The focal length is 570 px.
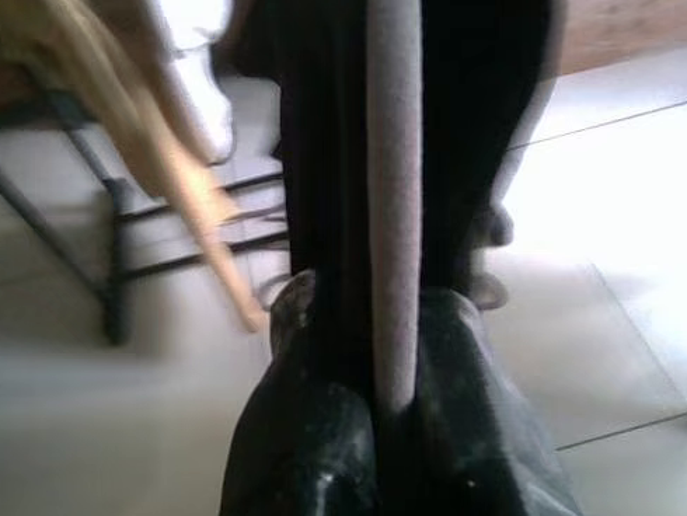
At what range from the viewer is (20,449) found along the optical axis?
2.761 feet

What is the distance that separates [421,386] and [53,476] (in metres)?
0.930

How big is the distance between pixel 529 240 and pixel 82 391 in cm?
80.9

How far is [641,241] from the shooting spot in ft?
3.382

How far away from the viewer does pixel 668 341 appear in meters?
0.918

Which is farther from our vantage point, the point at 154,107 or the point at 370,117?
the point at 154,107

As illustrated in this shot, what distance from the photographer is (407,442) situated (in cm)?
6.4

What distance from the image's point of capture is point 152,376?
89.1 centimetres

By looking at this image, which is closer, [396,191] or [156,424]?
[396,191]

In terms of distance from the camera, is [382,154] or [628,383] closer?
[382,154]

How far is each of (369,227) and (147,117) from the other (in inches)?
23.57

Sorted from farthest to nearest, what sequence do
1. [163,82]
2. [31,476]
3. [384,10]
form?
[31,476], [163,82], [384,10]

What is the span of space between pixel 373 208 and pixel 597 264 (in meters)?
1.042

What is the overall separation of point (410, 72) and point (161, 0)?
0.534 metres

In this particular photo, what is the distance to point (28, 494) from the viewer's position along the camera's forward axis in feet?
2.665

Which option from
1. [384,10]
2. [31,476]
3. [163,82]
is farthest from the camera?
[31,476]

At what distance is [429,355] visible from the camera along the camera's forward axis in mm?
66

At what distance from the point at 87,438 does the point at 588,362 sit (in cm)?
78.1

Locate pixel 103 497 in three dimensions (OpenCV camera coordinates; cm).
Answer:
(-35.0, 34.7, 80.6)

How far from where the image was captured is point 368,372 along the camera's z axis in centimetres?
6.5

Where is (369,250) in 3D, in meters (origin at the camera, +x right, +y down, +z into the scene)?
(0.003, -0.001, 0.063)

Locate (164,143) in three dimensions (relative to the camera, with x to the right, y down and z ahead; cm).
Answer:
(-20.0, -12.7, 61.7)

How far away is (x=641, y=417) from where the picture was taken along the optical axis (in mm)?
851
